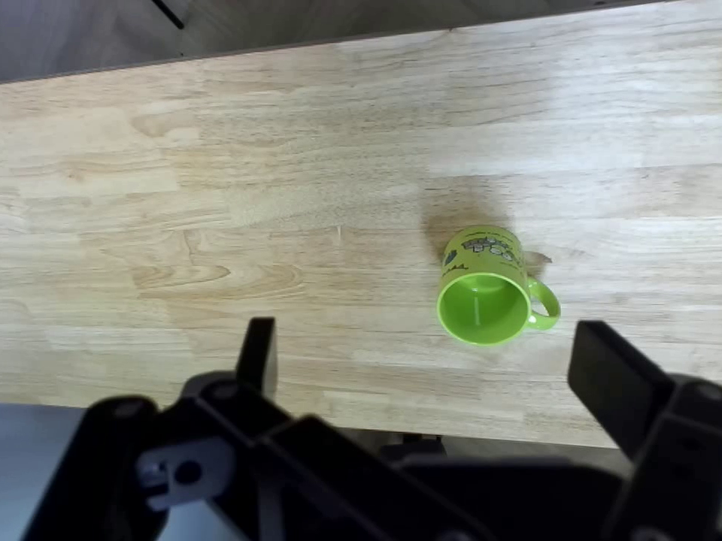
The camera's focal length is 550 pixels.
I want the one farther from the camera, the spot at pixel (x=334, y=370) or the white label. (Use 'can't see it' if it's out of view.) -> can't see it
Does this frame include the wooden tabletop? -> Yes.
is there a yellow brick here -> No.
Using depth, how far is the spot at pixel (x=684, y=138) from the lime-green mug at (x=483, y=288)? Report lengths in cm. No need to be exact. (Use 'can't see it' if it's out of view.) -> 23
